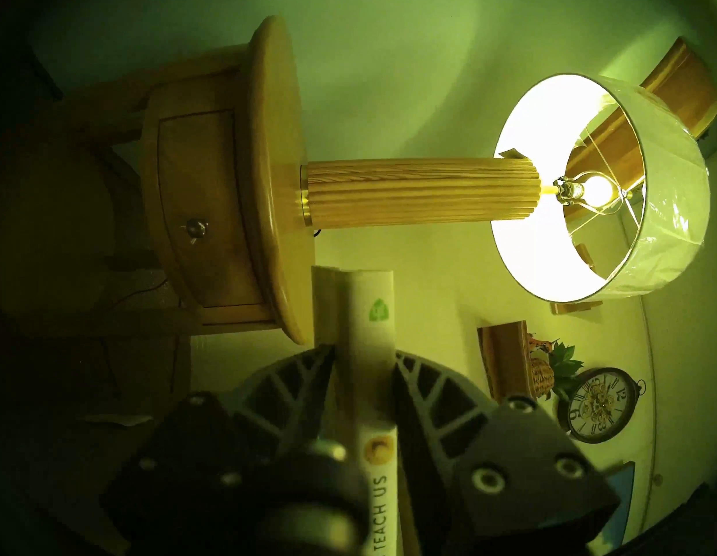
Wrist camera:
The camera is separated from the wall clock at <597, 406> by 116 centimetres.
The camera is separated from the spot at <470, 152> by 93 centimetres.
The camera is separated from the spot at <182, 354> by 116 centimetres.
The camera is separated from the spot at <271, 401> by 9 centimetres.
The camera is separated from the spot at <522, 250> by 70 centimetres.
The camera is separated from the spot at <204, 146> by 24 centimetres.
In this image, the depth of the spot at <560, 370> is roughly 110 centimetres.
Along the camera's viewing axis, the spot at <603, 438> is 110 centimetres out.
